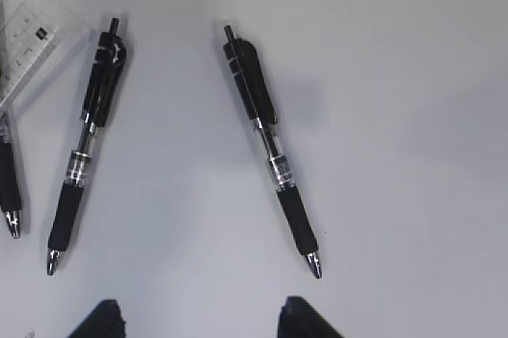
Gripper needs to face the ruler. What's the shift across and up/down? Reply in plain English.
Translate 7.8 centimeters left and 5.9 centimeters up.

How far forward of the tool tip is the ruler, along the tool axis? Reply in plain English.
17.0 centimeters more.

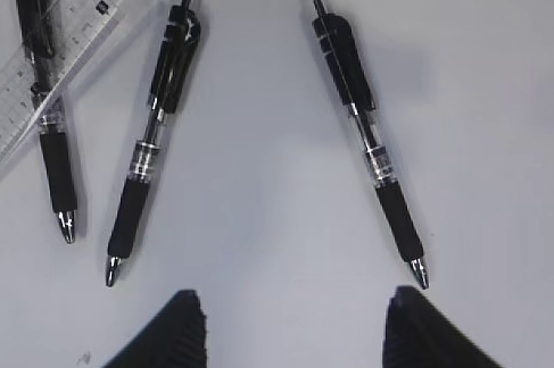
Gripper needs to face the ruler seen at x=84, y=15. What's the shift across and up/down? Reply in plain English.
Translate 9.1 centimeters left and 3.9 centimeters up.

How far forward of the tool tip is the ruler, along the tool axis? Reply in plain English.
17.1 centimeters more.

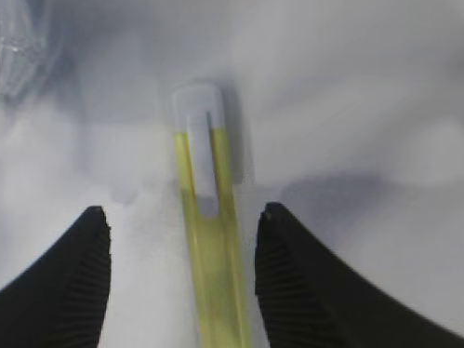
Gripper needs to face the yellow pen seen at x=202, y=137. What's the shift across and up/down? Reply in plain English.
Translate 0.7 centimeters right and 1.8 centimeters up.

How far forward of the tool tip is the yellow pen, along the tool axis? Reply in plain English.
1.2 centimeters more.

